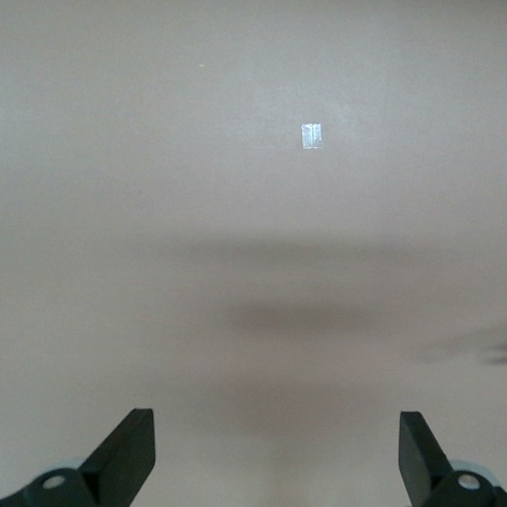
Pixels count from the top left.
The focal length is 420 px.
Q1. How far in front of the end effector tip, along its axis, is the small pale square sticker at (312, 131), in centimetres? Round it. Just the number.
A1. 37

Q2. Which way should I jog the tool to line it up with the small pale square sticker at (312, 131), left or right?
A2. right

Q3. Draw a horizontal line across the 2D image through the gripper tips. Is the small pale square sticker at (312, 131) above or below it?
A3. above

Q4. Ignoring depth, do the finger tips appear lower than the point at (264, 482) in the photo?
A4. no

